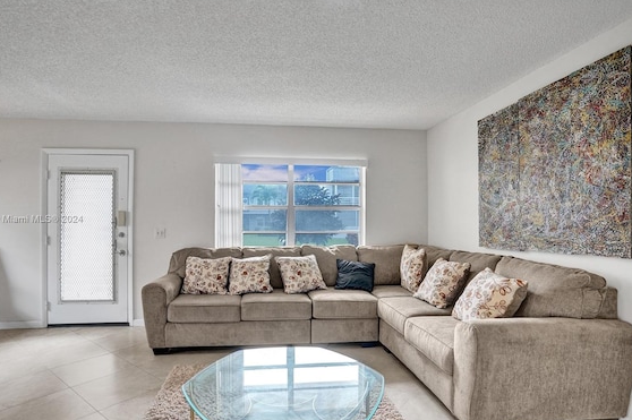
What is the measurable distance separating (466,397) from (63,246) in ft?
14.1

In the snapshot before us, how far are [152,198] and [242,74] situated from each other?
6.83 ft

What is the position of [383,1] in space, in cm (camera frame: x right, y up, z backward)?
(36, 112, -195)

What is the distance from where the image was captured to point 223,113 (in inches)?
152

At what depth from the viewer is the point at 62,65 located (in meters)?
2.62

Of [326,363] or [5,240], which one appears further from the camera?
[5,240]

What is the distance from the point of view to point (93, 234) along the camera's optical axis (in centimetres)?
399

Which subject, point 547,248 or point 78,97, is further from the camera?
point 78,97

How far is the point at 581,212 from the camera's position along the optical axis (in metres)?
2.39

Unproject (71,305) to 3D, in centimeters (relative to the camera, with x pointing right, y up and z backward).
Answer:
(-284, -111, -395)

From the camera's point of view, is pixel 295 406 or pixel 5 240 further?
pixel 5 240

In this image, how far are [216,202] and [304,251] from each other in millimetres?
1236

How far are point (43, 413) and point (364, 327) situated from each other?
2539 millimetres

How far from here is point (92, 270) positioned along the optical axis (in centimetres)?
399

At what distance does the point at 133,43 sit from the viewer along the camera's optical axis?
2329 mm

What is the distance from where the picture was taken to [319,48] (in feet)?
8.05

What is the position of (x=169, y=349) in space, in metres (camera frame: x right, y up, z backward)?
(-1.38, -1.31, -3.21)

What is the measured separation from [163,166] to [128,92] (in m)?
1.11

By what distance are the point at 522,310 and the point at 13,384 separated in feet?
12.4

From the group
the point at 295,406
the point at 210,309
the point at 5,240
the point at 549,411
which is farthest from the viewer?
the point at 5,240

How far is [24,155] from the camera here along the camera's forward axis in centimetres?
392

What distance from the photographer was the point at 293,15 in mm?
2060

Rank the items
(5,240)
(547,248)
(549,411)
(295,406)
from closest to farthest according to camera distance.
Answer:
(295,406) < (549,411) < (547,248) < (5,240)
